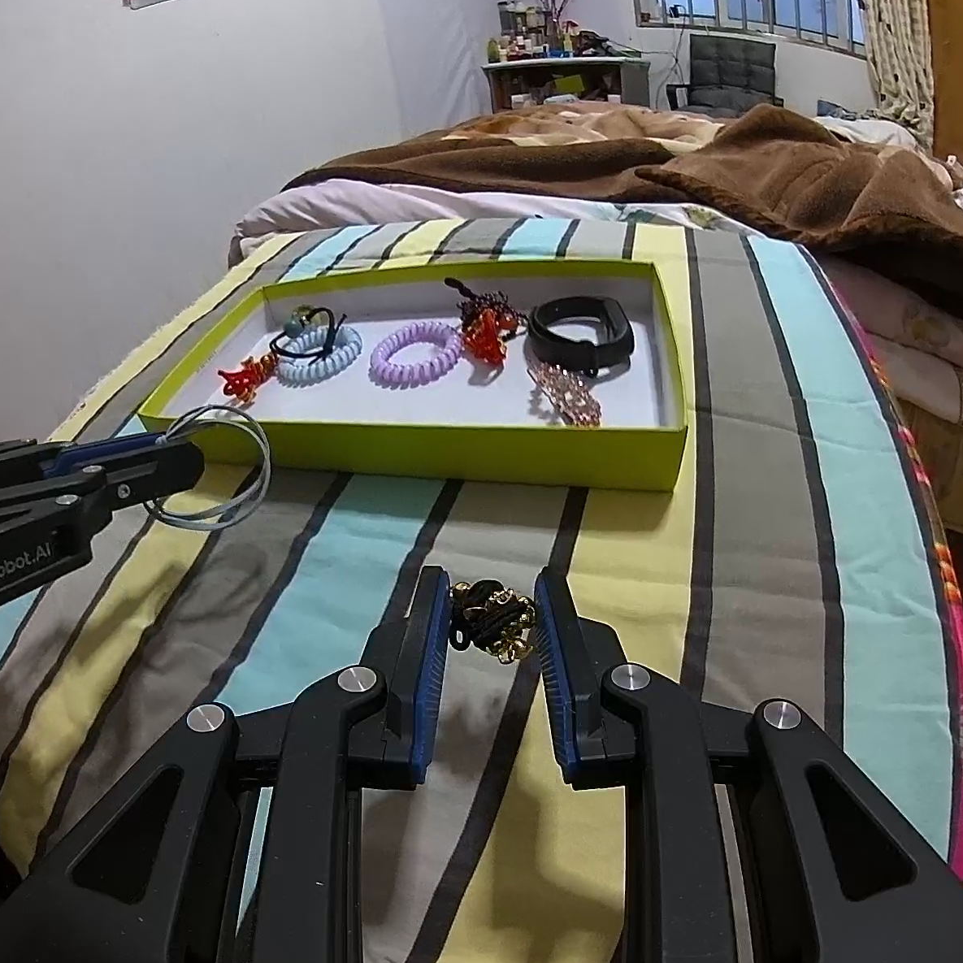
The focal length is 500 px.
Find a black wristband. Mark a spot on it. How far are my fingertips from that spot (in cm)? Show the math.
Where the fingertips would meet: pixel (491, 596), depth ≈ 12.9 cm
Black wristband: pixel (570, 353), depth ≈ 24.3 cm
Forward = object depth − fingertip depth = 24.3 − 12.9 = 11.4 cm
Right of the fingertips ≈ 4.0 cm
Down from the fingertips ≈ -8.8 cm
Straight-line distance = √(forward² + right² + down²) = √(11.4² + 4.0² + (-8.8)²) = 14.9 cm
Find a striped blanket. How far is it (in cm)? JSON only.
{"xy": [795, 566], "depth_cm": 15.6}
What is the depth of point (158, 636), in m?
0.168
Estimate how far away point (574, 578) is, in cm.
17.2
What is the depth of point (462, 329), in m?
0.288
